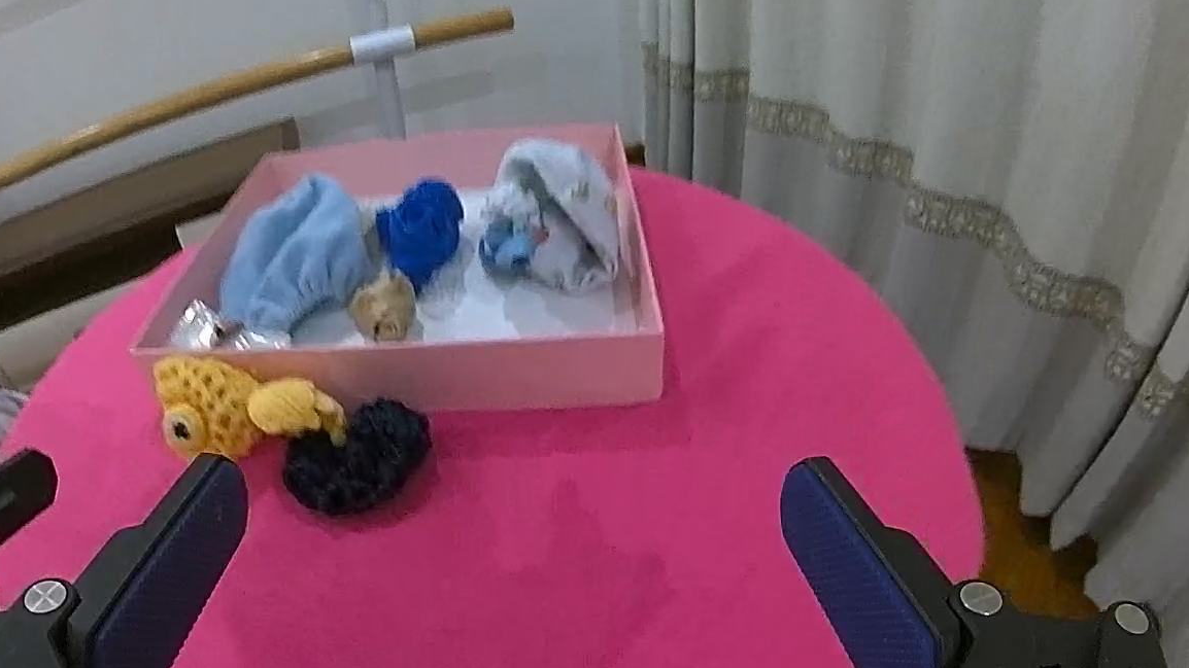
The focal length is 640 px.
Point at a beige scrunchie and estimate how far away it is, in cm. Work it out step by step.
Pixel: (389, 308)
Edges: (348, 306), (414, 306)
Apparent span = 414 - 348 = 66 px
Physical span ≈ 3.8 cm
Depth = focal length * physical span / apparent span = 640 * 3.8 / 66 = 36.8 cm
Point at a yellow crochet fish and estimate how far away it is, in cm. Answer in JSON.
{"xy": [230, 411], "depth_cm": 28.0}
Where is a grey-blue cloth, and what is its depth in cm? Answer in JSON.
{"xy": [565, 215], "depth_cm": 35.3}
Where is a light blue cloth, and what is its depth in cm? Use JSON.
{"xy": [297, 256], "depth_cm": 36.6}
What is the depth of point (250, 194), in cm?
47.1
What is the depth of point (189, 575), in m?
0.08
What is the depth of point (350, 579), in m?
0.24
